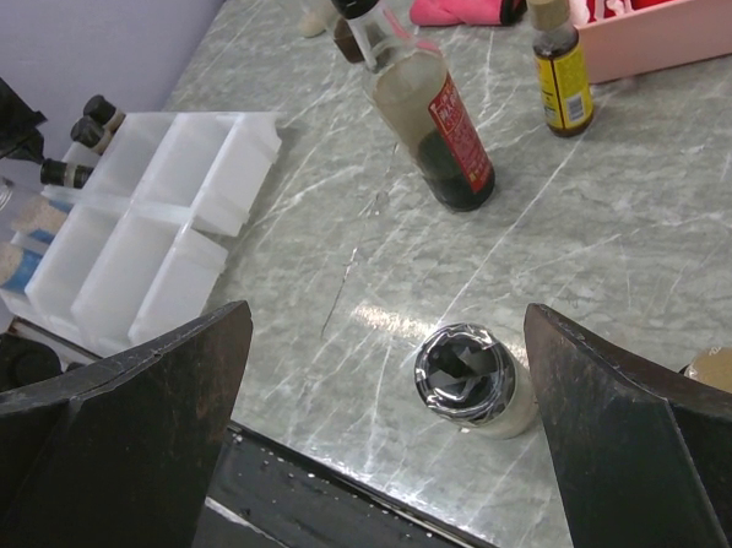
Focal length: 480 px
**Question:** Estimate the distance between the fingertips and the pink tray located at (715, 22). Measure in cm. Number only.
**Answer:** 42.5

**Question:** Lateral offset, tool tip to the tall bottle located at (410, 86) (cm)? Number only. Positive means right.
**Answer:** +0.9

